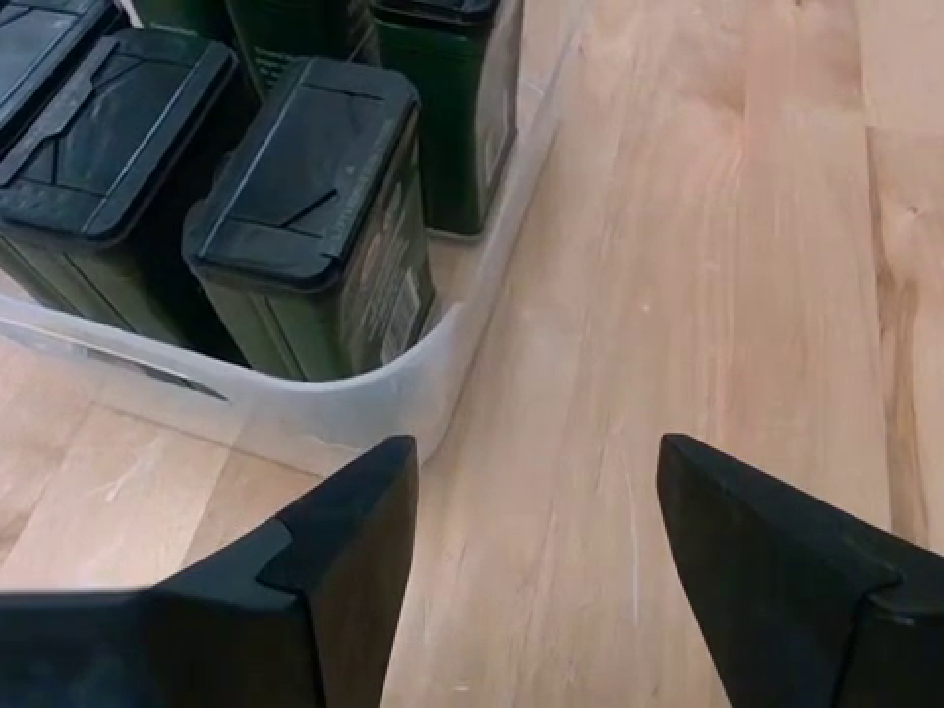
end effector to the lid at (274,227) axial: 19 mm
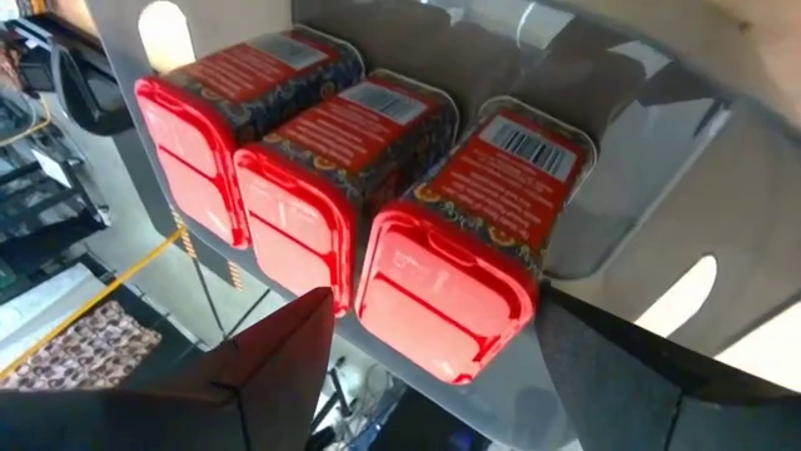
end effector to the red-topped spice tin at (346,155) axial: 35 mm
